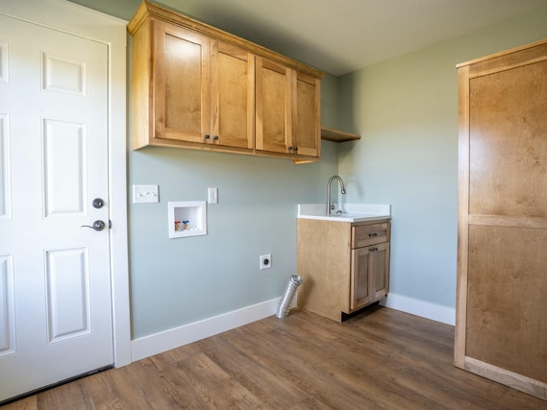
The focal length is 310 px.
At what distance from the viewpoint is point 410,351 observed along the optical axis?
7.09ft

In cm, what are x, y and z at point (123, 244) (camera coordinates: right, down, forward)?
(-95, 25, 193)

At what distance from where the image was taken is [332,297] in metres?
2.70

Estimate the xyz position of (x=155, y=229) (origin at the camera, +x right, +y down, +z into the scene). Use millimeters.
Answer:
(-808, 171, 2079)

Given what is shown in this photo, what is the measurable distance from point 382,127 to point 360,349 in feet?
6.85

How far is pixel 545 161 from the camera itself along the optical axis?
1.64 meters

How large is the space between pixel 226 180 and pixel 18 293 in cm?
144

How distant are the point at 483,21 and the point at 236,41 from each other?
1910mm

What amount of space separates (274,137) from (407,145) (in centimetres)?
139

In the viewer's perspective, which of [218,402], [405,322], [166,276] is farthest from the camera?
[405,322]

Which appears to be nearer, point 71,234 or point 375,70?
point 71,234

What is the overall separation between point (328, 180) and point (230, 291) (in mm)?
1599

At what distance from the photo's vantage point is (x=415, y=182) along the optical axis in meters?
2.87

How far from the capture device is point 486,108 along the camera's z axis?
1816 millimetres

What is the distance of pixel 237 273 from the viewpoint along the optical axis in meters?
2.55

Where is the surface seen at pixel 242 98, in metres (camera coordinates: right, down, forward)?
(-0.22, -0.76, 2.16)

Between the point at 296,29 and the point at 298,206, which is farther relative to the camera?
the point at 298,206

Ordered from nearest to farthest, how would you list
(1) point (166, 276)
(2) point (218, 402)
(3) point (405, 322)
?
(2) point (218, 402) < (1) point (166, 276) < (3) point (405, 322)

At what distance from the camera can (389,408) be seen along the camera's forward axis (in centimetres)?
159

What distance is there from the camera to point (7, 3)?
1554mm

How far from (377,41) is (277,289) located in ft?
7.82

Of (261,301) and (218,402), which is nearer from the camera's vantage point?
(218,402)

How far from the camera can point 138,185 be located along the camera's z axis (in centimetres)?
200
